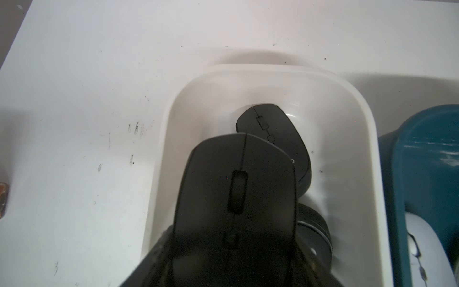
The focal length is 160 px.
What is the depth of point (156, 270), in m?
0.07
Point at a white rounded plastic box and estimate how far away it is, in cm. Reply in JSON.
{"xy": [324, 106], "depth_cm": 14.7}
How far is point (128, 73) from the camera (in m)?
0.22
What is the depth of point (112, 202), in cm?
18.8
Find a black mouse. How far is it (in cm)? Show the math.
Location: (263, 121)
Edges: (248, 109), (311, 175)
Size in the image = √((311 − 248)² + (175 − 109)²) = 91 px
True size ≈ 8.6 cm
Distance from the camera = focal length × true size / size in the image = 160 × 8.6 / 91 = 15.1 cm
